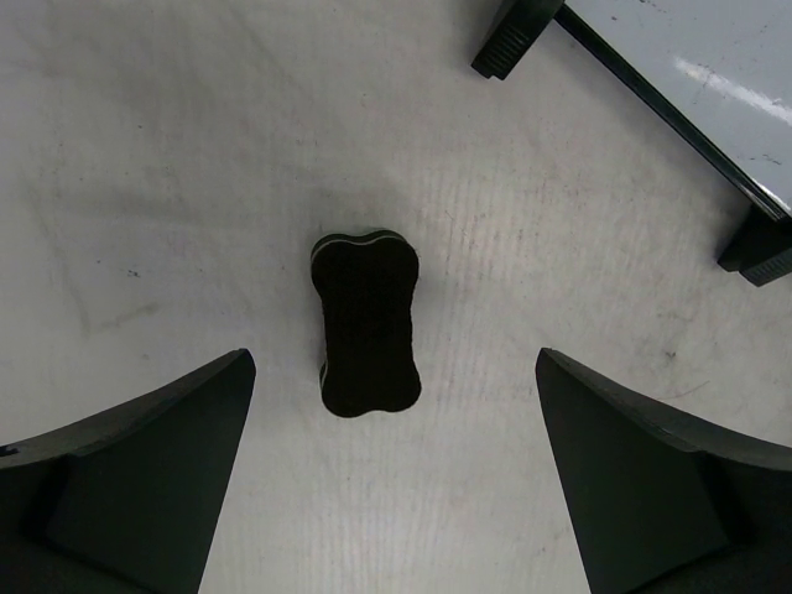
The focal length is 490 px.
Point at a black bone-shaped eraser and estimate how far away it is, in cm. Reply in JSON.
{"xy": [365, 324], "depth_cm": 18.3}
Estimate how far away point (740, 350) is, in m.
0.24
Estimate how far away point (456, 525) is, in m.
0.24
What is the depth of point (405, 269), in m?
0.18
